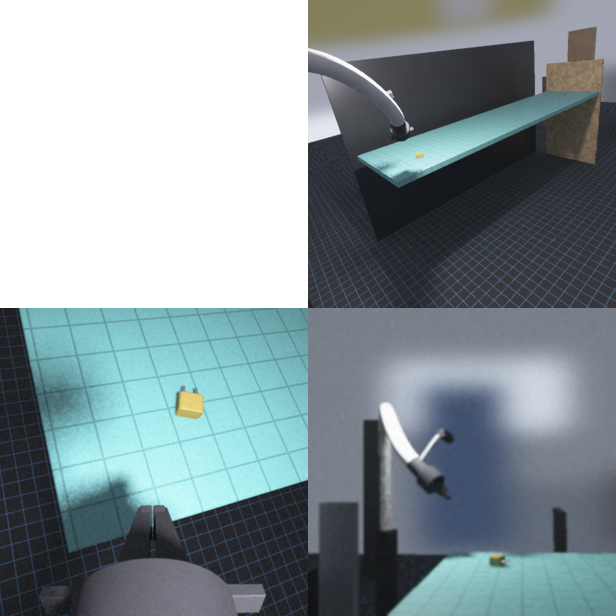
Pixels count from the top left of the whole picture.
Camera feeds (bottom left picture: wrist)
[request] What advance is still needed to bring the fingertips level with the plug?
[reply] roughly 220 millimeters
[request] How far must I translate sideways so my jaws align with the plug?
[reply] 51 millimeters to the right
